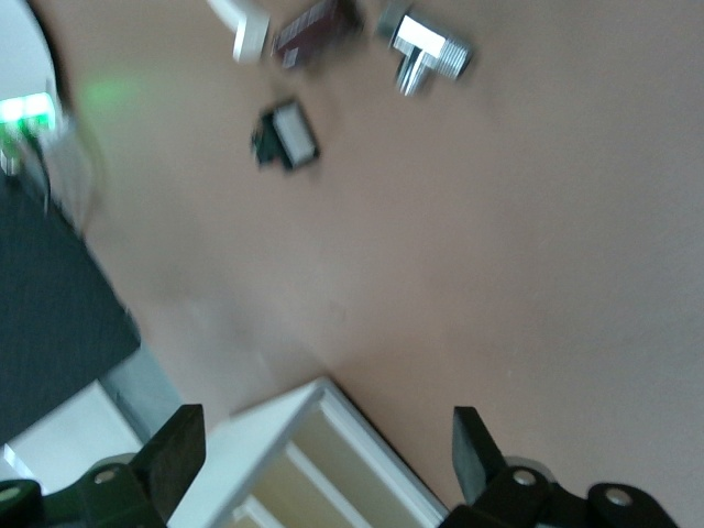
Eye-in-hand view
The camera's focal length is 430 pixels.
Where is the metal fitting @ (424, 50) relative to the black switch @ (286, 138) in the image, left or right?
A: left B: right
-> B: right
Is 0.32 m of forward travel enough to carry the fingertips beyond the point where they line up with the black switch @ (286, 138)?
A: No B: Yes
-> B: Yes
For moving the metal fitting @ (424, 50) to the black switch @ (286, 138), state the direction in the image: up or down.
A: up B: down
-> B: down
